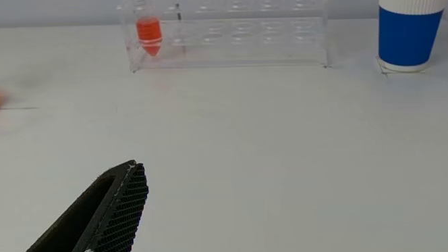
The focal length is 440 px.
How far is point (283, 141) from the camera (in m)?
0.400
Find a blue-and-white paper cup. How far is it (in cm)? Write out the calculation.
Location: (410, 9)
Edge pixels: (378, 23), (439, 23)
Apparent span = 439 − 378 = 61 px
Real span ≈ 6.4 cm
Distance from the camera = focal length × real span ÷ apparent span = 440 × 6.4 ÷ 61 = 46.2 cm
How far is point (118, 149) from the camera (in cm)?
39.5
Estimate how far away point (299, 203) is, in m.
0.333
